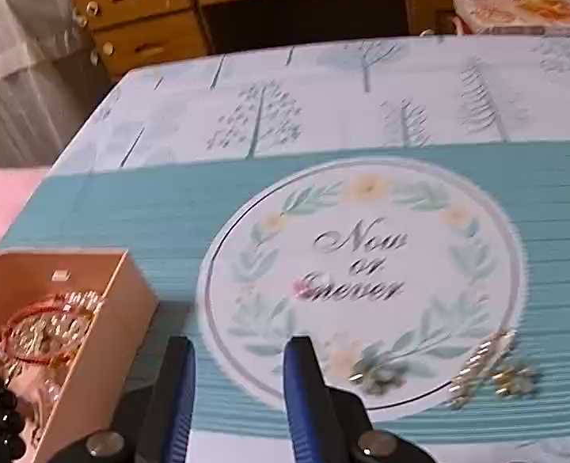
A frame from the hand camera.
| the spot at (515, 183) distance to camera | 0.313 m |
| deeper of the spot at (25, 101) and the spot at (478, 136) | the spot at (25, 101) |
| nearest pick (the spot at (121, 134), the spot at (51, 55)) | the spot at (121, 134) |
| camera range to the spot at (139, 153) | 0.437 m |
